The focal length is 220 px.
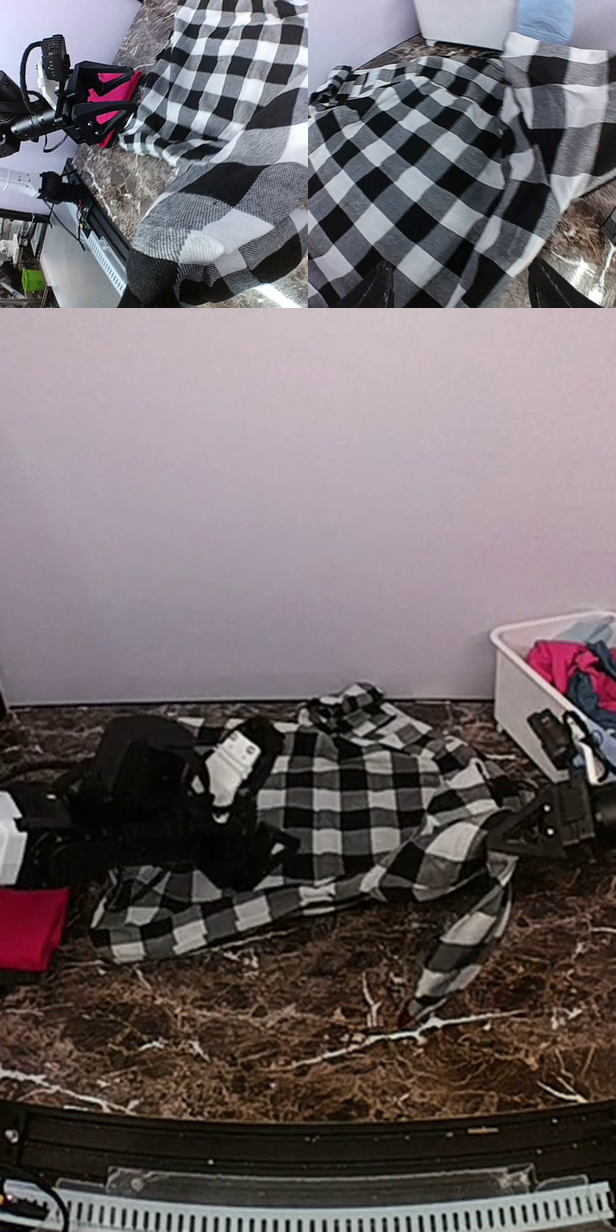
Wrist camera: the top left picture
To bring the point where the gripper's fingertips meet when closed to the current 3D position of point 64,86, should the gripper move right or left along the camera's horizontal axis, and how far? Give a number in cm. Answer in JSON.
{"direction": "left", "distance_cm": 12.0}

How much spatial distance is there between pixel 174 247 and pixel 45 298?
3.130 ft

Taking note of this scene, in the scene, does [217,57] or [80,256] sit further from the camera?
[80,256]

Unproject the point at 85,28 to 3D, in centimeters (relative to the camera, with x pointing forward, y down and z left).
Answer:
(68.8, -45.9, 24.7)

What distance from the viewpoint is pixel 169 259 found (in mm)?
81

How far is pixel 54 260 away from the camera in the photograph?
0.751m

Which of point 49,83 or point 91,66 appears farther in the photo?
point 91,66

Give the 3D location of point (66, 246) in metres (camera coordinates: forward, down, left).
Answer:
(0.688, 0.326, 0.308)

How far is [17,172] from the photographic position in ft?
1.705

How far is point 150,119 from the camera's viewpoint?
47.5 cm

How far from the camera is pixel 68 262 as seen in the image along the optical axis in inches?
25.85

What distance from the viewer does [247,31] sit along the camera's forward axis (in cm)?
34.1

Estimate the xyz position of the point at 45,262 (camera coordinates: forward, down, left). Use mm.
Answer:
(822, 489, 483)

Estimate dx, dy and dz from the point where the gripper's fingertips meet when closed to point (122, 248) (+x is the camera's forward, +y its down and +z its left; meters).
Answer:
(0.382, 0.168, 0.069)

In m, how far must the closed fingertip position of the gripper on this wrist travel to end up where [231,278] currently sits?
0.059

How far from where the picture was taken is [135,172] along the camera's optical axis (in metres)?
0.504

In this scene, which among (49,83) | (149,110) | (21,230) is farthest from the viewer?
(21,230)

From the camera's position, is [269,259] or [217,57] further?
[217,57]

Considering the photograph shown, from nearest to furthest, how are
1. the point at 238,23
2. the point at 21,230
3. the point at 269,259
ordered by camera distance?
the point at 269,259 < the point at 238,23 < the point at 21,230

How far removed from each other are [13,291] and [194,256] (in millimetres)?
4018

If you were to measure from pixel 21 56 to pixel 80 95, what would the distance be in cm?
52.2

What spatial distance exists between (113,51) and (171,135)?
537 millimetres

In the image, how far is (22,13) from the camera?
0.538 meters

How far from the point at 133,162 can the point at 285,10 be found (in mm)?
446

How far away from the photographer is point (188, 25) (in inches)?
17.68

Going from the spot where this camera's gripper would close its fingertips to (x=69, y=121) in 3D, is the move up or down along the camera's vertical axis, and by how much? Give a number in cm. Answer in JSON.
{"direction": "up", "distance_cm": 9.5}

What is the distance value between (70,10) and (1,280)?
386.9cm
